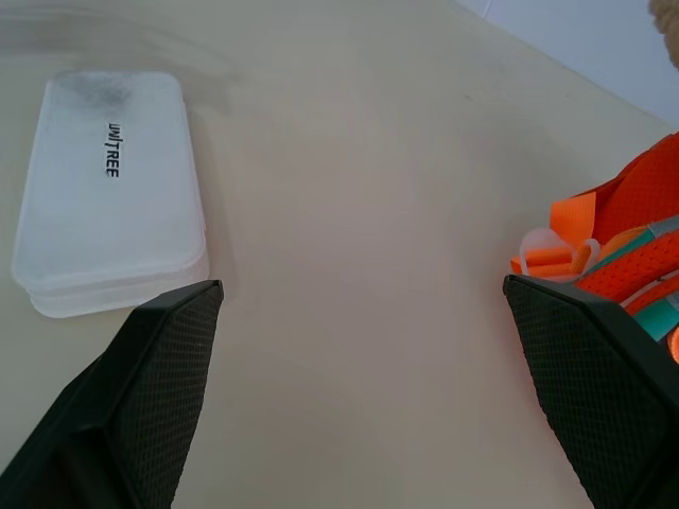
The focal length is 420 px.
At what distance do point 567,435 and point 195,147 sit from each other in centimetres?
23.6

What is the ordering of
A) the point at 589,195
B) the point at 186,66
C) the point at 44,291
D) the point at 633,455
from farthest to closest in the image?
the point at 186,66 → the point at 589,195 → the point at 44,291 → the point at 633,455

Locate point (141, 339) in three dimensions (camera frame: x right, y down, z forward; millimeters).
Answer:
(-31, 14, 67)

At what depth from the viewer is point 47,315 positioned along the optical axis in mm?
166

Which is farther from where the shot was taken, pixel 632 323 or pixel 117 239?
pixel 117 239

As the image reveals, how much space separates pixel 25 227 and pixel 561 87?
51.6 centimetres

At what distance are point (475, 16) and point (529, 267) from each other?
0.498 m

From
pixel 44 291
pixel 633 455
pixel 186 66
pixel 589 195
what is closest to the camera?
pixel 633 455

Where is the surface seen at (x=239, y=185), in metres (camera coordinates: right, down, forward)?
(-0.054, -0.039, 0.239)

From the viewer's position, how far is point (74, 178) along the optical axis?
7.33 inches

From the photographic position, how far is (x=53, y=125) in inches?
8.11

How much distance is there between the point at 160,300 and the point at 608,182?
228 mm

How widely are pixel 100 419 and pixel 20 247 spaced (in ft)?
0.457

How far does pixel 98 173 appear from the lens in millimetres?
191

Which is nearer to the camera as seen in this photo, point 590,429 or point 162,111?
point 590,429

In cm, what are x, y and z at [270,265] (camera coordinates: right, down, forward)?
(-3.2, 0.6, 20.8)

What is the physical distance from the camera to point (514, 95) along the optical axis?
42.7 centimetres

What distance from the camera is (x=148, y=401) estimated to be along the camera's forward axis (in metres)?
0.063

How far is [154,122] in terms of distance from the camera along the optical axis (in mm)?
222

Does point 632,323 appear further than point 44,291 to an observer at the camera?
No

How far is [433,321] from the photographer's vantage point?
0.692ft

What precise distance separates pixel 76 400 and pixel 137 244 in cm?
12.4

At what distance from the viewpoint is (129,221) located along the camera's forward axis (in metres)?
0.177
